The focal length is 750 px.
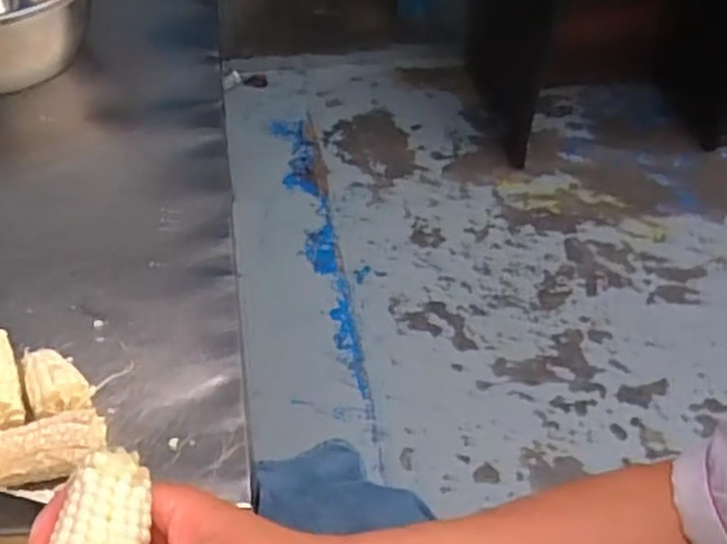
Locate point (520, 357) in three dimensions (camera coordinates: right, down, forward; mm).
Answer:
(290, 160, 1462)

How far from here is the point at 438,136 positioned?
78.01 inches

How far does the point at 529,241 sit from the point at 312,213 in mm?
482

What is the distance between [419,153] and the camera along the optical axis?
6.318 ft

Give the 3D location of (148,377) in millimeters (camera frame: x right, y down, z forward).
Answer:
(-175, 86, 594)

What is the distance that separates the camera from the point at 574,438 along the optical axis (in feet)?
4.40

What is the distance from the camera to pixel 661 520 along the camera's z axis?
0.39 metres

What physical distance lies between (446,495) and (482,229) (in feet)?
2.21

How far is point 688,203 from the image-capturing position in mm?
1815

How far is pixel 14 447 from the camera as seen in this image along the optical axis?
513 mm

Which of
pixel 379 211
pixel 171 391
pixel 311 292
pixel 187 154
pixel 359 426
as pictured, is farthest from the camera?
pixel 379 211

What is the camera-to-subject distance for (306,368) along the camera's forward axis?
1.39 metres

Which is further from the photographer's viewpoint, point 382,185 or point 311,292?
point 382,185

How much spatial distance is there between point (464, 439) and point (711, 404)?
44.7 centimetres

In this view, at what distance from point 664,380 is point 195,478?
111.9 cm

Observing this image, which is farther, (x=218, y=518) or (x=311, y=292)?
(x=311, y=292)

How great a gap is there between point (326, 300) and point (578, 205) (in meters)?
0.67

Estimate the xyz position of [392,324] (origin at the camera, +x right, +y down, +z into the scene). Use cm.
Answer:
(5.2, 10.3, 149.7)

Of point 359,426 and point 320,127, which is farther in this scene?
point 320,127

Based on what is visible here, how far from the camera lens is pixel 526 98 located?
2092 mm

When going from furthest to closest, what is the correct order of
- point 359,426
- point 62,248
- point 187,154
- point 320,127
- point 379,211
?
1. point 320,127
2. point 379,211
3. point 359,426
4. point 187,154
5. point 62,248

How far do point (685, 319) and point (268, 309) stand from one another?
81.8 cm

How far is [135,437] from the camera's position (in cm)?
55.8
